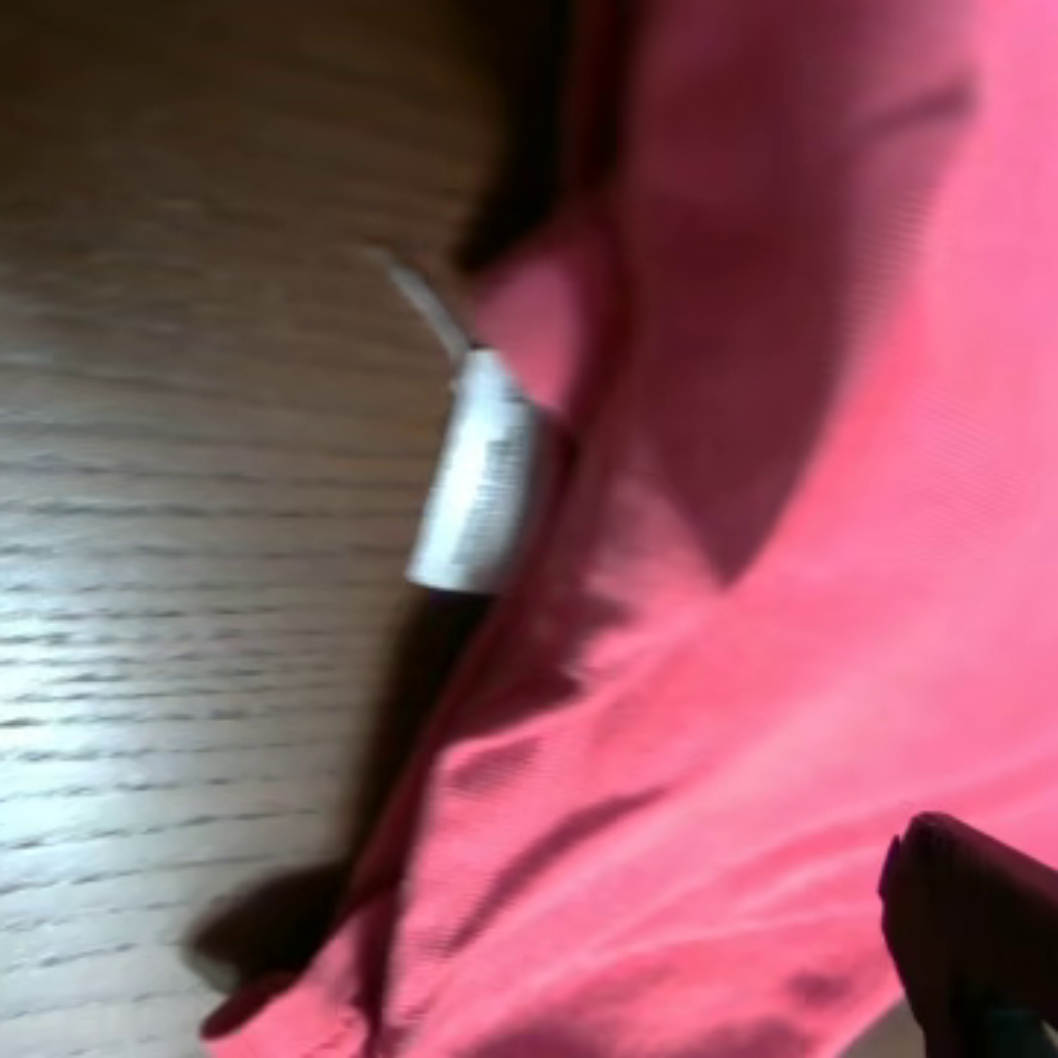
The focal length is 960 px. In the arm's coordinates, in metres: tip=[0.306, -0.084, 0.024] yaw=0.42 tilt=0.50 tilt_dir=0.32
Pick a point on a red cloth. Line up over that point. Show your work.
Red cloth: pixel (936, 354)
Going straight down, the gripper lands at: (296, 673)
Error right in the image ≈ 0.073 m
Error up in the image ≈ 0.040 m
Image right, in the arm's axes = (cos(yaw), sin(yaw)) = (cos(0.42), sin(0.42)) = (0.913, 0.408)
Image up, in the arm's axes = (-sin(yaw), cos(yaw)) = (-0.408, 0.913)
Move = error right * image right + error up * image up = 0.073 * (0.913, 0.408) + 0.040 * (-0.408, 0.913) = (0.050, 0.066) m
Goal = tip + move = (0.306, -0.084) + (0.050, 0.066) = (0.356, -0.018) m
Distance to move = sqrt(0.050^2 + 0.066^2) = 0.083 m
Already lined up (within 0.02 m)? 0.083 >= 0.02, so no
